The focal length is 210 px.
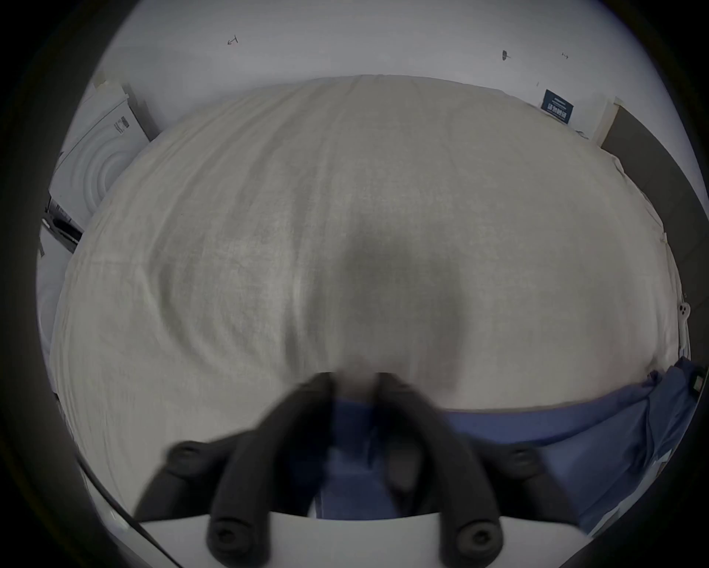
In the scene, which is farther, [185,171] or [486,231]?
[185,171]

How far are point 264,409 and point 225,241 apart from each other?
13.1 centimetres

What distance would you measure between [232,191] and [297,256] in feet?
0.398

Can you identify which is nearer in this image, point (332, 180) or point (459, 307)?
point (459, 307)

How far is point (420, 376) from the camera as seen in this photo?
10.6 cm

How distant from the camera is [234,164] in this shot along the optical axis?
0.660 ft

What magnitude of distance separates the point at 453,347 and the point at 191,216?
26.2cm

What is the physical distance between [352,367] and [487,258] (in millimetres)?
119

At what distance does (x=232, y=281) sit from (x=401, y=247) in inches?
4.82

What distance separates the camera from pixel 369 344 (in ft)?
0.376

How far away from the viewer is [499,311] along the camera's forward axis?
0.116m

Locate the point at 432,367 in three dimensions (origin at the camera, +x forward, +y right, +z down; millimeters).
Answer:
(107, 44, 47)

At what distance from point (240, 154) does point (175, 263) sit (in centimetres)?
16.4

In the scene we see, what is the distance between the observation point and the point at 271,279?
134 mm

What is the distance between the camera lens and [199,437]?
0.092 meters

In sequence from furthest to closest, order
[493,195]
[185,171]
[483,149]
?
[185,171], [483,149], [493,195]

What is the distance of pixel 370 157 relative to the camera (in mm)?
182

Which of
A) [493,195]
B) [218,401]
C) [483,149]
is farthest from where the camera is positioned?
[483,149]

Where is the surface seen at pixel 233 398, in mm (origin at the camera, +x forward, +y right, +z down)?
(104, -76, 71)

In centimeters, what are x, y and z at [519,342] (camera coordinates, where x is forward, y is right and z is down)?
(10.7, 10.8, 3.8)

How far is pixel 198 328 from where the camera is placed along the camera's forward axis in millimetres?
123

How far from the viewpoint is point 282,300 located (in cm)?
12.7

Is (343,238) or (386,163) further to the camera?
(386,163)
